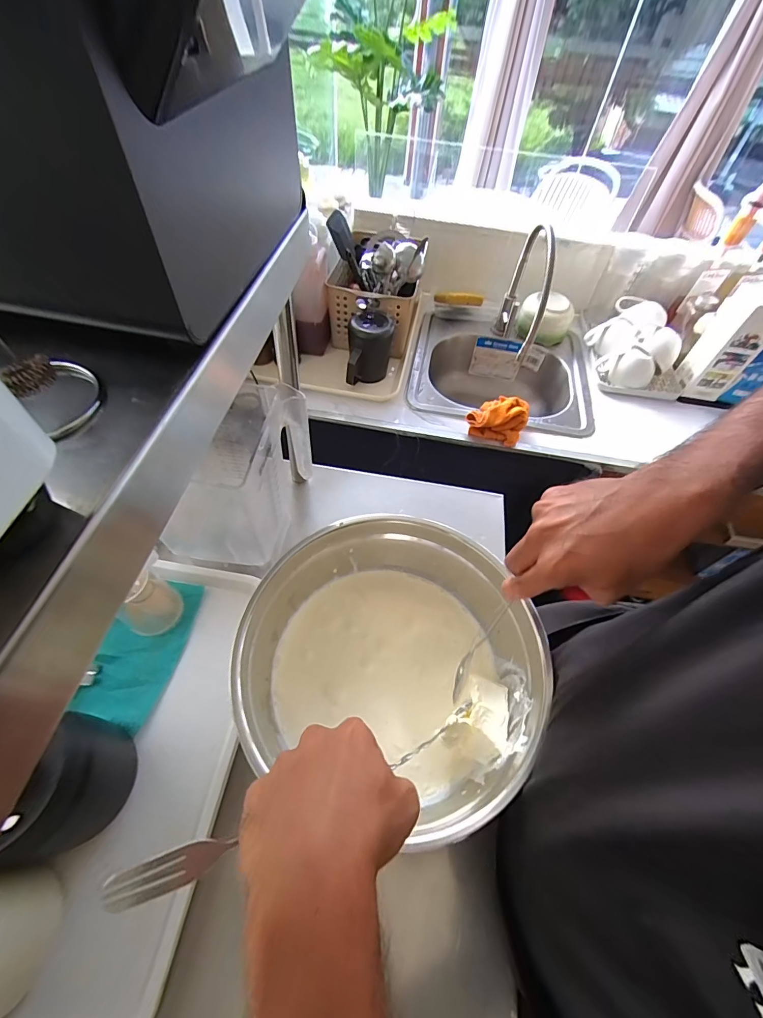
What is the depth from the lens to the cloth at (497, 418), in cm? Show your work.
Edges: (465, 418), (528, 418)
True size across the line of sight ≈ 11.8 cm
Size in the image = 528 - 465 = 63 px
Focal length ≈ 410 px
Distance = focal length * true size / size in the image = 410 * 11.8 / 63 = 76.8 cm
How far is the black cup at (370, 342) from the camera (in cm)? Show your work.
Edges: (372, 308), (369, 383)
True size across the line of sight ≈ 15.1 cm
Size in the image = sqrt((372 - 369)^2 + (383 - 308)^2) = 75 px
Distance = focal length * true size / size in the image = 410 * 15.1 / 75 = 82.5 cm
